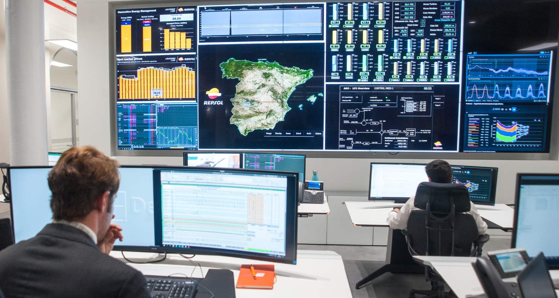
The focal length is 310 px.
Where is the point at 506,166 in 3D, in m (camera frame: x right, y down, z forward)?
(2.66, 0.21, 3.64)

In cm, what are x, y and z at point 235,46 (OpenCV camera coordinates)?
(-52, -122, 368)

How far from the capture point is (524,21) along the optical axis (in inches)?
137

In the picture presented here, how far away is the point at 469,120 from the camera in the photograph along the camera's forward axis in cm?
354

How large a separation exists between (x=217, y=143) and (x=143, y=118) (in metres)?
0.97

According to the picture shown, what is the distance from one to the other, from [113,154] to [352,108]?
3.03 metres

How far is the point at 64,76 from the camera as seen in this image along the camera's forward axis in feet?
21.0

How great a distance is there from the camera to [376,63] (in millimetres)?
3559

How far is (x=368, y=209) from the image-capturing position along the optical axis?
2.87m

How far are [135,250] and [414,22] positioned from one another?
3.58 meters

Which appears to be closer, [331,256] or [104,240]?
[104,240]

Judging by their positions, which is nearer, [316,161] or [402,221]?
[402,221]

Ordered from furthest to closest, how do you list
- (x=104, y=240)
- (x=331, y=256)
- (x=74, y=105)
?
1. (x=74, y=105)
2. (x=331, y=256)
3. (x=104, y=240)

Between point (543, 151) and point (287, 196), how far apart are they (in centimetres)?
378

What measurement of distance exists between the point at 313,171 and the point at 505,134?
2246 millimetres

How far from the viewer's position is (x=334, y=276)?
130 cm

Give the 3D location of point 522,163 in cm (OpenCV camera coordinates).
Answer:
(284, 17, 362)

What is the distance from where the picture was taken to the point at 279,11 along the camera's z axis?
3.61m

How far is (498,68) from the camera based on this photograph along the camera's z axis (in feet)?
11.5

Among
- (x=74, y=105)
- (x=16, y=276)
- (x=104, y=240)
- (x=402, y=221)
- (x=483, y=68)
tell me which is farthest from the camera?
(x=74, y=105)

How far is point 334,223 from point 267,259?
8.01ft

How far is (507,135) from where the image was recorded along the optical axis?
3.54 m

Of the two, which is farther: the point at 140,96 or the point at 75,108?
the point at 75,108
